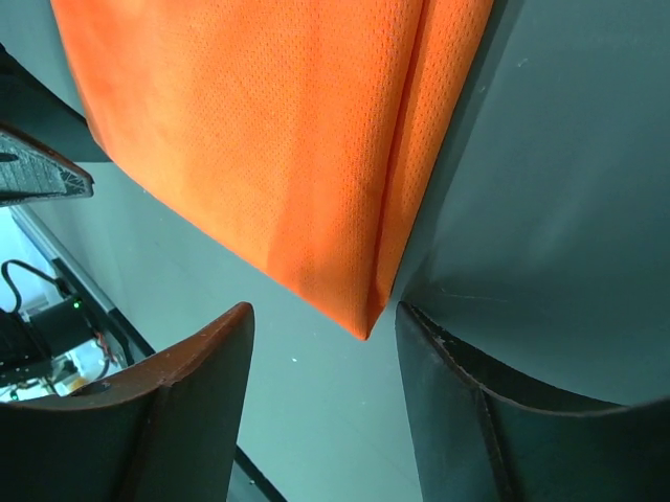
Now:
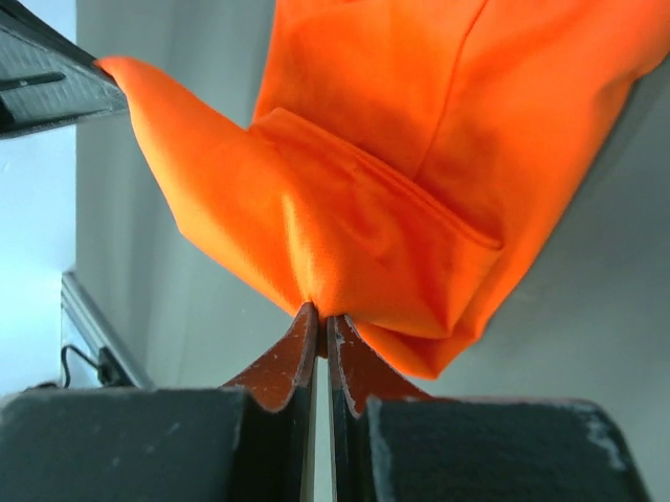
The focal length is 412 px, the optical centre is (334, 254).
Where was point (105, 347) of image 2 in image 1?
[57, 258]
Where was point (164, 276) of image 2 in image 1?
hidden
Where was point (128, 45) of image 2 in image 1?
out of view
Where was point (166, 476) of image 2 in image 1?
on the gripper
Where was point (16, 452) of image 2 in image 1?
on the gripper
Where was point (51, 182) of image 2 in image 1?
out of view
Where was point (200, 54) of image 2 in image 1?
out of view
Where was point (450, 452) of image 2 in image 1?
on the gripper
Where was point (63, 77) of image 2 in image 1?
out of view
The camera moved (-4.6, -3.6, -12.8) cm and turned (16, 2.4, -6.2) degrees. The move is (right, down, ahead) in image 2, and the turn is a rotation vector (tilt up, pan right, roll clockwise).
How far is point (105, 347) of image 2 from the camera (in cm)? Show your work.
Same point in image 1: (57, 258)
Lens distortion: small
With the camera's turn undone = (57, 258) rotated by (-16, -2.4, 6.2) degrees = (16, 344)
Shift in x = 16 - 105 = -89 px
Pixels from centre = 16 - 334 = -318 px
Depth = (focal length × move right - pixels from centre × move ahead) / shift = (412 × (-4.6) - (-318) × (-12.8)) / (-89) = (-1895.2 - 4070.4) / (-89) = -5965.6 / (-89) = 67.0 cm
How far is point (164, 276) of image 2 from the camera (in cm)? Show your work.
Same point in image 1: hidden, so can't triangulate
Depth ≈ 49.3 cm
